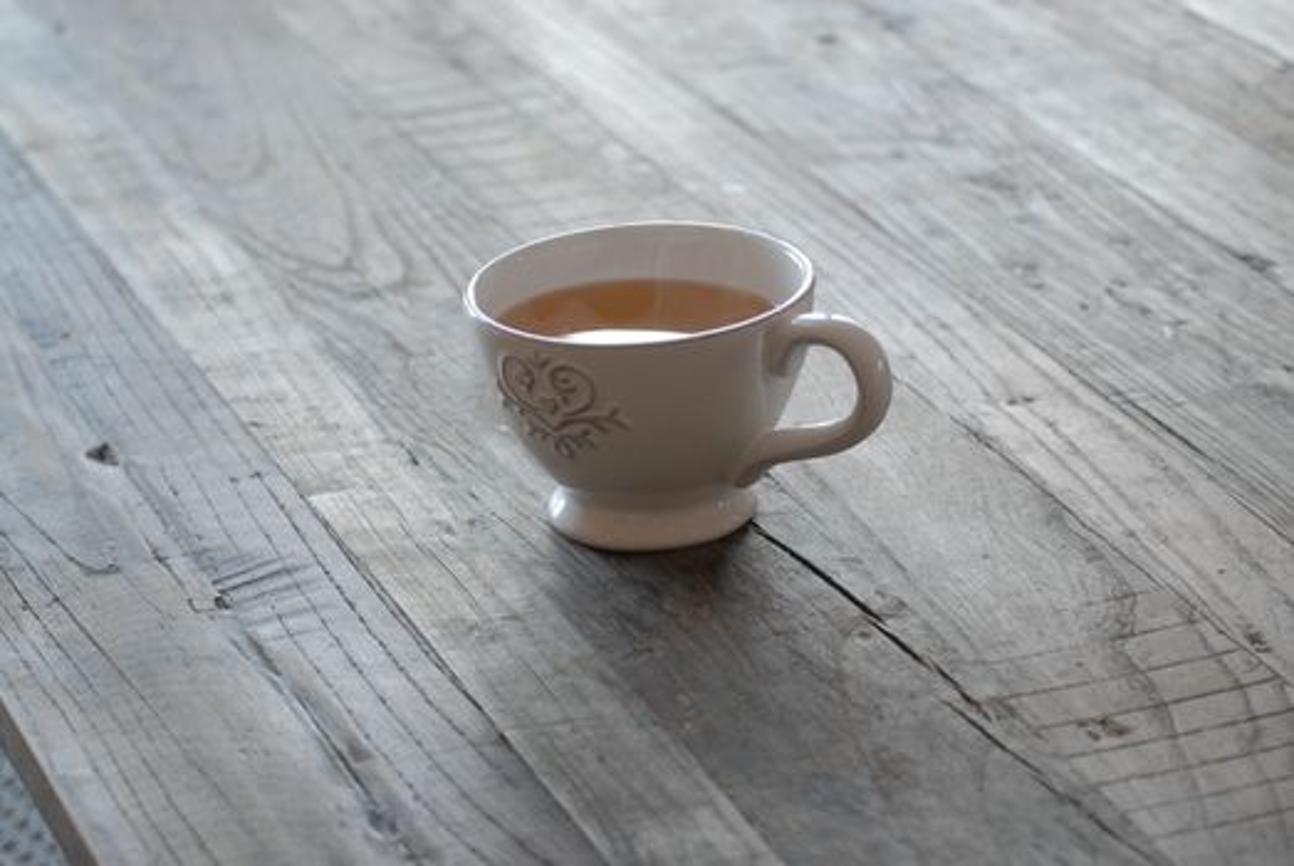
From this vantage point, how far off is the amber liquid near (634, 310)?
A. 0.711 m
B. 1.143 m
B
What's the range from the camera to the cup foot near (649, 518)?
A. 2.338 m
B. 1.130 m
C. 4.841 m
B
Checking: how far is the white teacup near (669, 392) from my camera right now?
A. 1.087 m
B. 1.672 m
A
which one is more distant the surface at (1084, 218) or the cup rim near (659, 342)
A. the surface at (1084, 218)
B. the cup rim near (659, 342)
A
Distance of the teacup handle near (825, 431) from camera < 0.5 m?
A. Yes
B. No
B
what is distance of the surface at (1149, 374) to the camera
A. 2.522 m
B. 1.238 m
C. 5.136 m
B
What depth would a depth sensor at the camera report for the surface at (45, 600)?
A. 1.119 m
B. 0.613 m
A
